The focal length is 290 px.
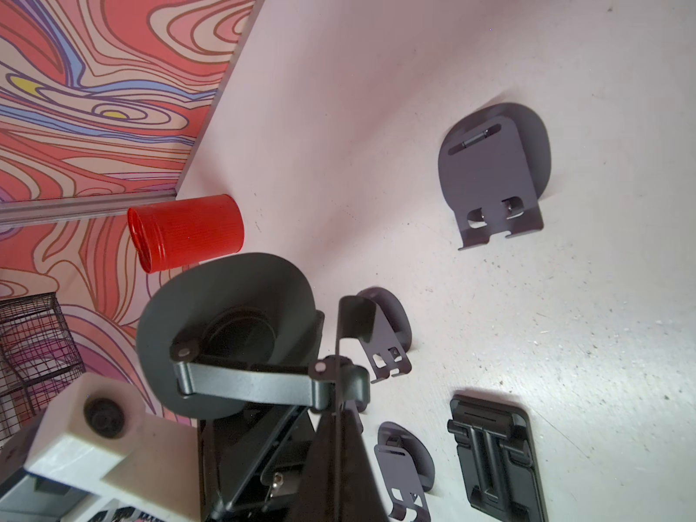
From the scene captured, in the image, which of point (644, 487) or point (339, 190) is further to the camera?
point (339, 190)

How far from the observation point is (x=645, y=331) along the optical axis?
0.206 m

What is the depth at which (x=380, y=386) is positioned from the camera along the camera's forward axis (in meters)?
0.390

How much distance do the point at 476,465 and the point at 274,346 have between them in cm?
25.2

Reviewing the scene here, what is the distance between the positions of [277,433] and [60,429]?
0.090m

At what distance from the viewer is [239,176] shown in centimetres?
51.2

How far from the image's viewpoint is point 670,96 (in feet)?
0.577

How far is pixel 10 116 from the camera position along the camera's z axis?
0.419 meters

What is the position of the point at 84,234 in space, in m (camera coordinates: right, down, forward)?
(-0.598, -0.057, 0.646)

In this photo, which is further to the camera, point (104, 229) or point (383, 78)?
point (104, 229)

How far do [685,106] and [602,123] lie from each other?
3.5cm

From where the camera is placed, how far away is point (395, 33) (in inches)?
10.82

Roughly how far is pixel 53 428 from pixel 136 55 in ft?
1.603

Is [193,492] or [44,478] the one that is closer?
[44,478]

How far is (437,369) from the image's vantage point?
0.324 metres

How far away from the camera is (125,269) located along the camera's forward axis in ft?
2.217

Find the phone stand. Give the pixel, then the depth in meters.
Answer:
(217, 289), 0.142 meters

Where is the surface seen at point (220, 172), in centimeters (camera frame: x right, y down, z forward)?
(-24.5, -15.8, 55.3)
